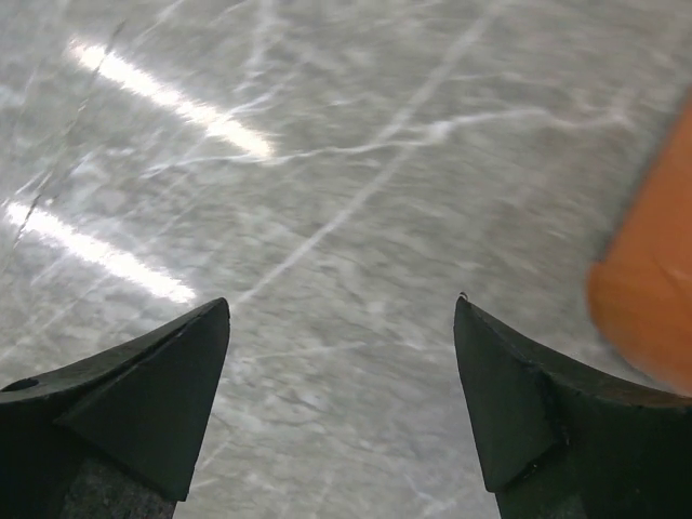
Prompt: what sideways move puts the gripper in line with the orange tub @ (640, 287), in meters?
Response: 0.187 m to the right, roughly.

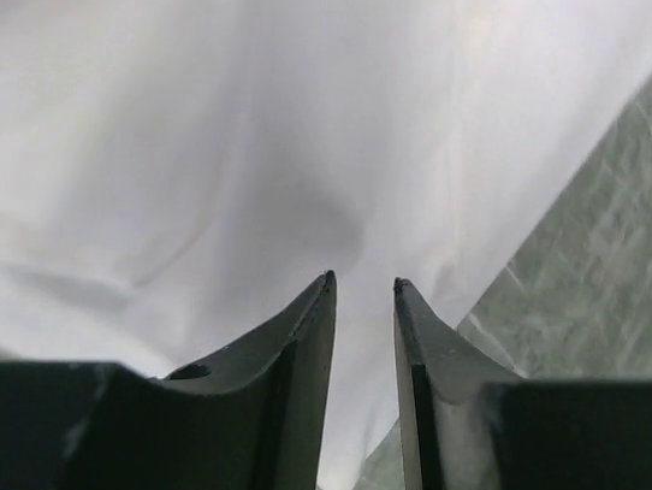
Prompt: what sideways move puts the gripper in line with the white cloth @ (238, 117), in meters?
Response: 0.050 m to the left, roughly.

